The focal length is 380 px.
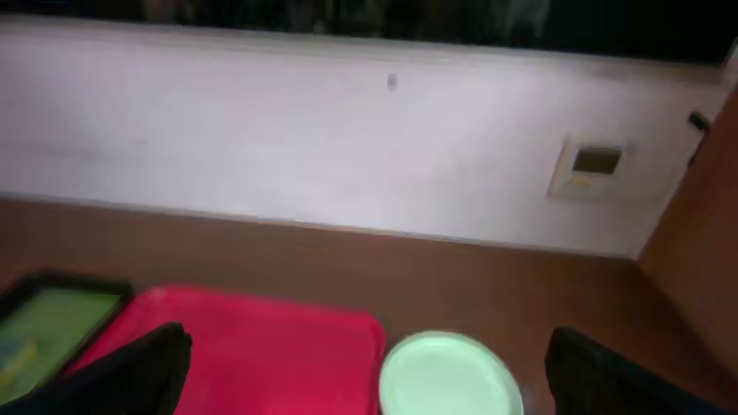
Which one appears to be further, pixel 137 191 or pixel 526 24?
pixel 137 191

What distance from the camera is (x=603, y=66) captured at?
65.0 cm

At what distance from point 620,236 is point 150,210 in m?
1.08

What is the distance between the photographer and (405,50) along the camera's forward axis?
0.67m

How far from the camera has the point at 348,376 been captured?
0.53m

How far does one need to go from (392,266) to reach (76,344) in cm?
53.2

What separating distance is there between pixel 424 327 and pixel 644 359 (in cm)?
35.5

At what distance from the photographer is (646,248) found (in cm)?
82.2

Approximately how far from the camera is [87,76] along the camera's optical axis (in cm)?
74.5

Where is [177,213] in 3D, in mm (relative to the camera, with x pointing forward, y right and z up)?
(881, -446, -18)

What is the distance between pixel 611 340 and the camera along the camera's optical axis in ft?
2.06

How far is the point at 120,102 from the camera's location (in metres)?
0.77

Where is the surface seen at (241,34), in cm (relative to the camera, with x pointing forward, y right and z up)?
(67.8, -22.6, 31.4)

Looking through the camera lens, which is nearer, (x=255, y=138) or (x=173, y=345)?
(x=173, y=345)

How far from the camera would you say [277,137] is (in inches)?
30.49

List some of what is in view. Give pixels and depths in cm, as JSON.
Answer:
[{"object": "plate", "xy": [447, 375], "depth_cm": 53.5}, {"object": "white wall", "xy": [345, 137], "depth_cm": 76.2}, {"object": "tray", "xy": [249, 339], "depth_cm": 57.7}]

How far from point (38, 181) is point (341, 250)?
753 mm
